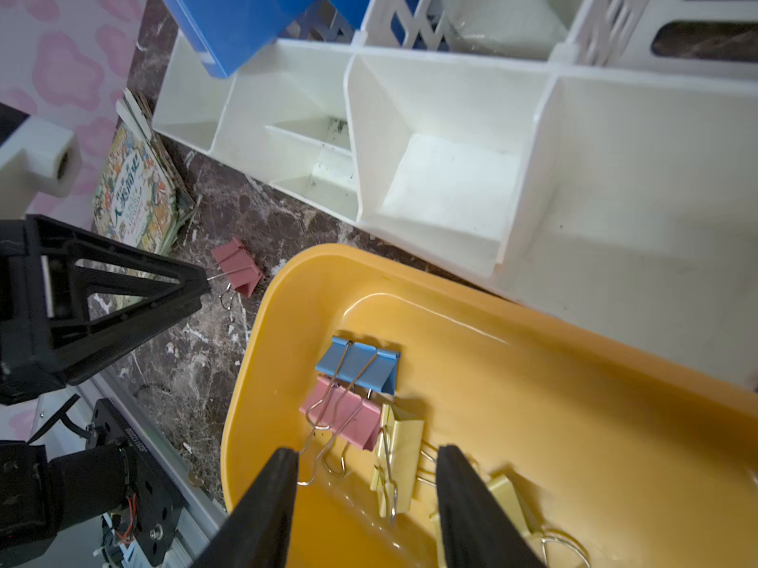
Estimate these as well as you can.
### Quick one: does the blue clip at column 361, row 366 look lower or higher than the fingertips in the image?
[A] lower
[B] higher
B

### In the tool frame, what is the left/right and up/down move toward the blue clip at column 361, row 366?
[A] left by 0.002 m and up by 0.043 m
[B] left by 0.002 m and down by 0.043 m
B

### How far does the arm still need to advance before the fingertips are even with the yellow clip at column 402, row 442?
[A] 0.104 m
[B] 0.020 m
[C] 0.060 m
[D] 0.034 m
C

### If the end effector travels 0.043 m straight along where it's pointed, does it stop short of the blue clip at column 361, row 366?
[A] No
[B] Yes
B

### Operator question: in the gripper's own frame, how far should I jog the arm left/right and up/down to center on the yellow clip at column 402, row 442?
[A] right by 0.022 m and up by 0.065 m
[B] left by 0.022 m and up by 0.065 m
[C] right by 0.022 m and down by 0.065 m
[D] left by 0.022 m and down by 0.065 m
C

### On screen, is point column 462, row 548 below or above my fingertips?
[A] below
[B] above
A

